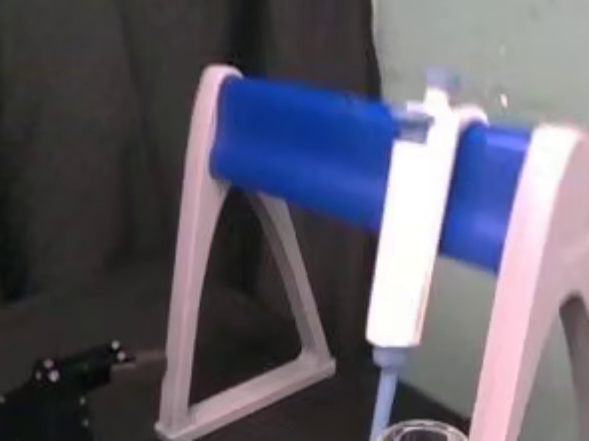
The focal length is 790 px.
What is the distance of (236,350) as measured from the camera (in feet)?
2.468

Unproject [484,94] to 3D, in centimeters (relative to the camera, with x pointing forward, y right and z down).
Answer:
(90.1, 21.9, -14.4)

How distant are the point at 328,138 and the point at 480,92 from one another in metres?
0.485

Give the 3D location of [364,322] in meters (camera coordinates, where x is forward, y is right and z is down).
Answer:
(1.149, 0.104, 0.151)

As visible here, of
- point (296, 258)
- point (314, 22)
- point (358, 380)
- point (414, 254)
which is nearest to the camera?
point (414, 254)

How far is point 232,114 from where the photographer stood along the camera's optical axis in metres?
0.546

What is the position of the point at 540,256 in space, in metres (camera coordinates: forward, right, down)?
(0.348, 0.111, 0.016)

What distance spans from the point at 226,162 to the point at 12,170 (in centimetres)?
39.7

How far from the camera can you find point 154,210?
0.956m

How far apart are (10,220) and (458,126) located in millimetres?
629

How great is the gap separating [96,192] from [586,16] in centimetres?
55.7

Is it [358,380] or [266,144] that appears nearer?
[266,144]

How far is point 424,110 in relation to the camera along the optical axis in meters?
0.375

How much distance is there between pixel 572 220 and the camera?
357 millimetres

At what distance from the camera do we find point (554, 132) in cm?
35.1

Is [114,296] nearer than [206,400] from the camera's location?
No

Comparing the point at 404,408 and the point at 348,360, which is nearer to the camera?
the point at 404,408

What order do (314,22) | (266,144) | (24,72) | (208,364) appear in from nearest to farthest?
(266,144)
(208,364)
(24,72)
(314,22)

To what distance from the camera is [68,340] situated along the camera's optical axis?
0.790 m

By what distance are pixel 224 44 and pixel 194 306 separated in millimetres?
433

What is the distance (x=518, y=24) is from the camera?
83.5cm

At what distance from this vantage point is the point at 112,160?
2.980ft

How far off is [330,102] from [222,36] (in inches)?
18.92
